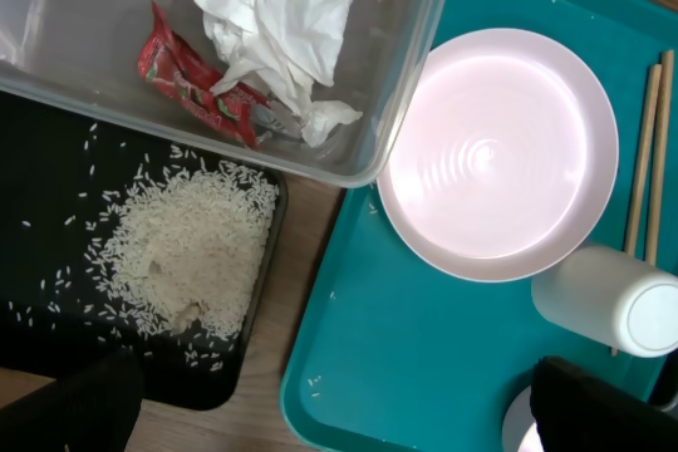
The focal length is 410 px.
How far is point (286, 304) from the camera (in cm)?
32.7
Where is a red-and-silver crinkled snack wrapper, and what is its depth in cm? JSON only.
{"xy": [171, 68], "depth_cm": 25.2}
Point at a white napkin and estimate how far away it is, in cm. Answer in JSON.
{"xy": [278, 37], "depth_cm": 25.0}
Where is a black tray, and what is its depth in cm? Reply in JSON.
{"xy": [9, 138], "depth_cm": 29.3}
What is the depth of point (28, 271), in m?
0.305
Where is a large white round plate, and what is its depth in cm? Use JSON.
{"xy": [497, 176], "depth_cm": 32.1}
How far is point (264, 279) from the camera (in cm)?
31.6
